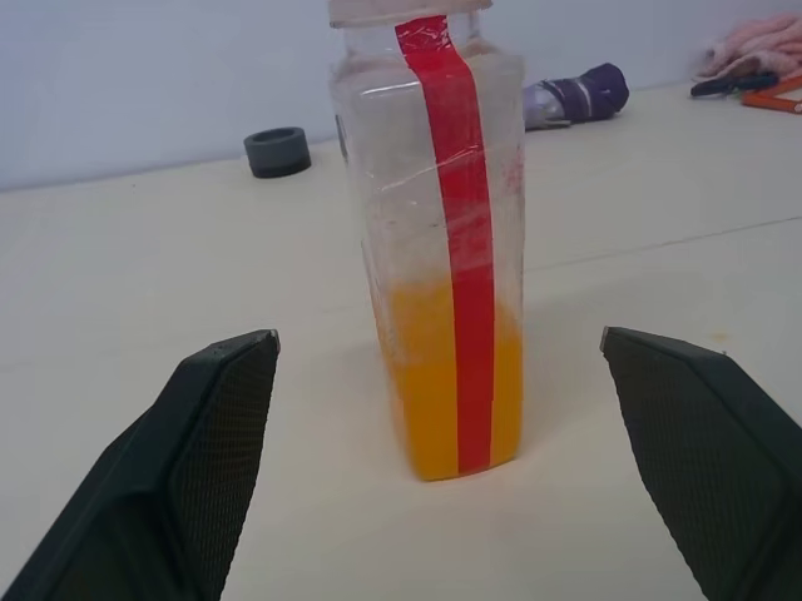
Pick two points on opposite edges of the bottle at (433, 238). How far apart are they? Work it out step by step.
Real size: about 4.5 cm
Edge pixels: (361, 240), (524, 237)
Apparent size = sqrt((524 - 361)^2 + (240 - 237)^2) = 163 px
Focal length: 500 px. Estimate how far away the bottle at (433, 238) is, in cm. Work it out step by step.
Distance = focal length * real size / apparent size = 500 * 4.5 / 163 = 13.8 cm
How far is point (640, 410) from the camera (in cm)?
9.0
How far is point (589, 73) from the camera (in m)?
0.530
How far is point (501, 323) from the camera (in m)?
0.147
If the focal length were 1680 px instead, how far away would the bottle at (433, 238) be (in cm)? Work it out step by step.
Distance = focal length * real size / apparent size = 1680 * 4.5 / 163 = 46.4 cm
